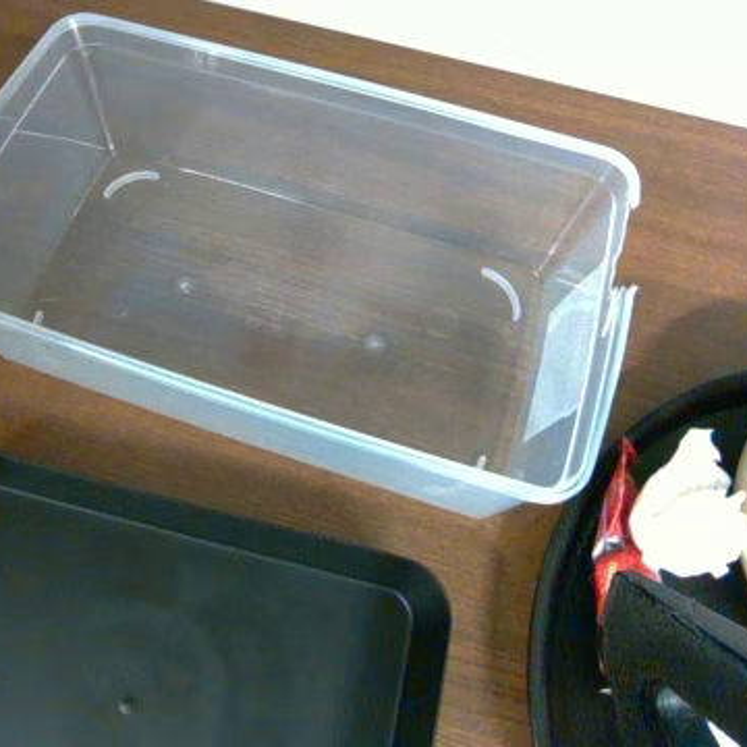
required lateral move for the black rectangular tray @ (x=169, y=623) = left
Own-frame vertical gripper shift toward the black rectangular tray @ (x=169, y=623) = down
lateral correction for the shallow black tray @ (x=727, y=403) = right: 24 cm
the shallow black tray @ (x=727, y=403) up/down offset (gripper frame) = down: 10 cm
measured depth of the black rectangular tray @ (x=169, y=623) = 33 cm
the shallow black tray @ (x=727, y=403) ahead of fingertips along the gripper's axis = 25 cm
